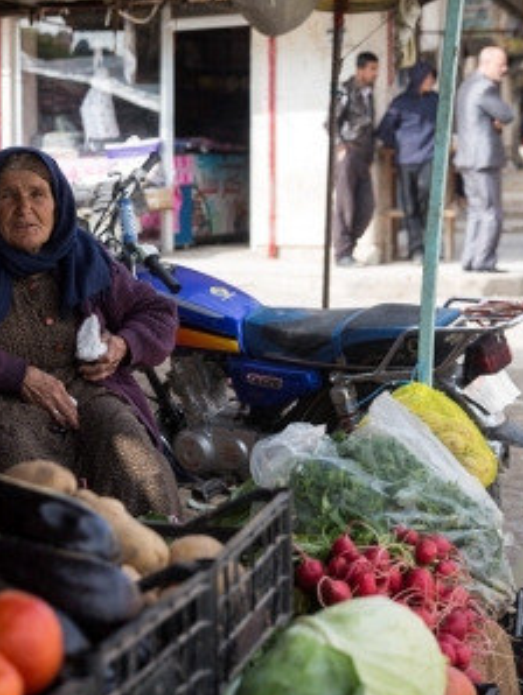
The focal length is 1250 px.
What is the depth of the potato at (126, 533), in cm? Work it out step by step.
Endpoints: (76, 493), (163, 568)
Physical size ≈ 21.0 cm
Apparent size = √((163 − 76)² + (568 − 493)²) = 115 px
Distance = focal length × physical size ÷ apparent size = 1250 × 21.0 ÷ 115 = 228.3 cm
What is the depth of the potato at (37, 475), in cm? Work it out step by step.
Endpoints: (9, 468), (78, 489)
Physical size ≈ 13.8 cm
Apparent size = √((78 − 9)² + (489 − 468)²) = 72 px
Distance = focal length × physical size ÷ apparent size = 1250 × 13.8 ÷ 72 = 239.6 cm
